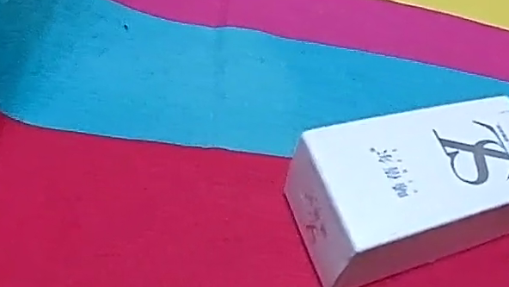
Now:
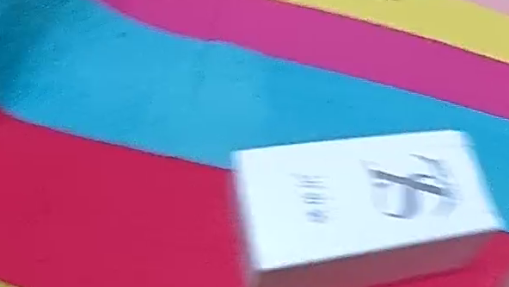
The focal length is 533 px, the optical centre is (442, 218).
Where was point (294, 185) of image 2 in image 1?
[376, 160]
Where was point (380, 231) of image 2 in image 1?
[462, 199]
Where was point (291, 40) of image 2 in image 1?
[306, 21]
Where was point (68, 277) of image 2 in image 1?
out of view
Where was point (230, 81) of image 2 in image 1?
[254, 66]
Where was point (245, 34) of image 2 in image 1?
[258, 17]
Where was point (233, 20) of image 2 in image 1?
[243, 4]
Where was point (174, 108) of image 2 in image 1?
[199, 98]
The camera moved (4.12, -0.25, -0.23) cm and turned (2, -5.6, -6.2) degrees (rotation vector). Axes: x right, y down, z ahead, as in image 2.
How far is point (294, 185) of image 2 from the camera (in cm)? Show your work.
Same point in image 1: (376, 160)
Lens distortion: small
With the camera's turn undone = (376, 160) rotated by (-2, 5.6, 6.2) degrees = (434, 175)
Parallax in x = 434 - 294 = 140 px
Pixels from centre = 434 - 442 = -8 px
Depth = (focal length * move right - pixels from centre * move ahead) / parallax = (533 * 4.12 - (-8) * (-0.23)) / 140 = (2195.96 - 1.84) / 140 = 2194.12 / 140 = 15.7 cm
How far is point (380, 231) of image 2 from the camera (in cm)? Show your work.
Same point in image 1: (462, 199)
Lens distortion: small
With the camera's turn undone = (462, 199) rotated by (-2, 5.6, 6.2) degrees = (515, 223)
Parallax in x = 515 - 380 = 135 px
Pixels from centre = 515 - 442 = 73 px
Depth = (focal length * move right - pixels from centre * move ahead) / parallax = (533 * 4.12 - 73 * (-0.23)) / 135 = (2195.96 - (-16.79)) / 135 = 2212.75 / 135 = 16.4 cm
